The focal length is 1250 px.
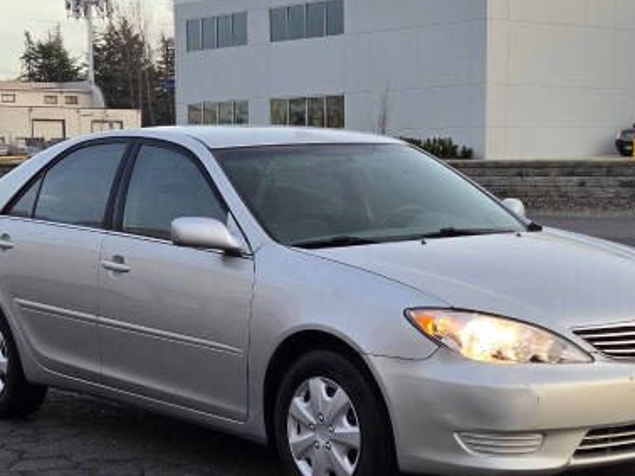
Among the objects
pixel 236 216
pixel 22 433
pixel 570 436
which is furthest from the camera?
pixel 22 433

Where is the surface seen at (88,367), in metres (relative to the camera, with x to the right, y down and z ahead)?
(-1.12, 0.63, 6.13)

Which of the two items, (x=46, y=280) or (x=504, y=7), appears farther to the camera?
(x=504, y=7)

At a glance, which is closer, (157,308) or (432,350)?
(432,350)

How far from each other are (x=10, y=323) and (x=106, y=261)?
0.96 metres

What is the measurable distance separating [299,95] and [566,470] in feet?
171

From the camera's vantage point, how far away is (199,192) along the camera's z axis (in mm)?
5797

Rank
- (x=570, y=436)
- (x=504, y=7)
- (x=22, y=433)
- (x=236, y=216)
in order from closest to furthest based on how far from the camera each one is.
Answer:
1. (x=570, y=436)
2. (x=236, y=216)
3. (x=22, y=433)
4. (x=504, y=7)

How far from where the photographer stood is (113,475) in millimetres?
5698

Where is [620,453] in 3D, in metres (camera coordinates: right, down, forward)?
(1.13, 0.80, 4.61)

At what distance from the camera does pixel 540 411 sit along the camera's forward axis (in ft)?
14.5

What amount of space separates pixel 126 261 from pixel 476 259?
5.66 ft

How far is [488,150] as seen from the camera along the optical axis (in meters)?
48.8

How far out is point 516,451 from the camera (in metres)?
4.50

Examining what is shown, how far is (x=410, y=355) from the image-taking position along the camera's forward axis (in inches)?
180

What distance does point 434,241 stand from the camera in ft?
17.7

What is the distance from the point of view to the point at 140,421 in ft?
22.5

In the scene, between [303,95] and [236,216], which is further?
[303,95]

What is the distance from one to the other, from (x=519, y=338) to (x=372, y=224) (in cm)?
125

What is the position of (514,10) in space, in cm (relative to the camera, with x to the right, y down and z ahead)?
(768, -881, 4883)

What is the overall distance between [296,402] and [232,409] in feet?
1.45

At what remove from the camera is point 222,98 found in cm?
5969

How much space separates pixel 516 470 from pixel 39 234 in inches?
122
